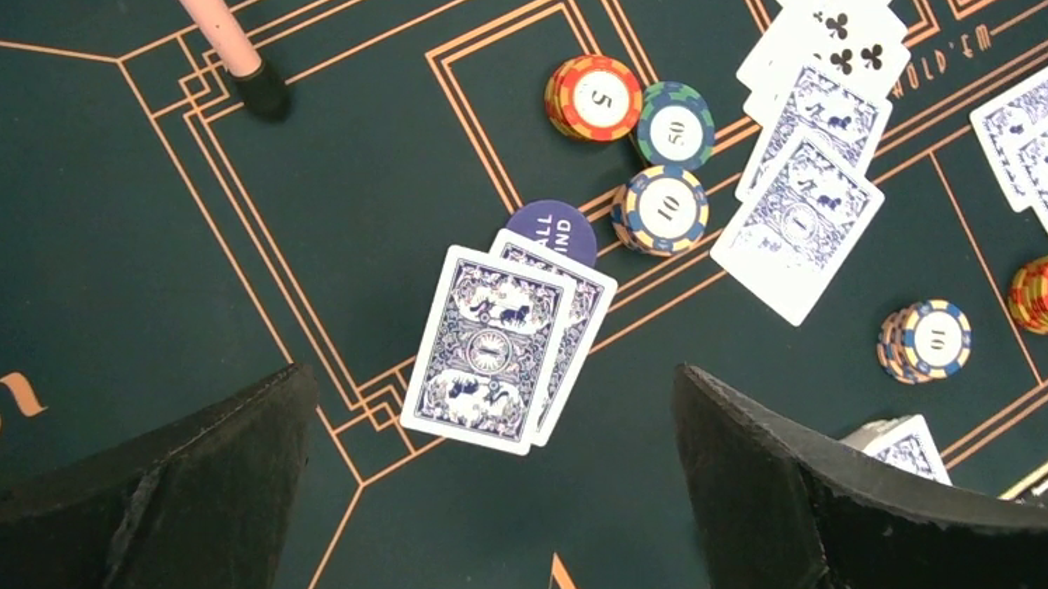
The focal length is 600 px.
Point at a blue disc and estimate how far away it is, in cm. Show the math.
Pixel: (553, 227)
Endpoints: (520, 208), (598, 244)
Apparent size = sqrt((598 - 520)^2 + (244 - 208)^2) = 86 px
Physical size: about 4.1 cm
Distance = focal length * physical size / apparent size = 600 * 4.1 / 86 = 28.6 cm
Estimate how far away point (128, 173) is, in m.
0.263
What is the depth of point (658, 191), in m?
0.277
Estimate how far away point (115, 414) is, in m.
0.261
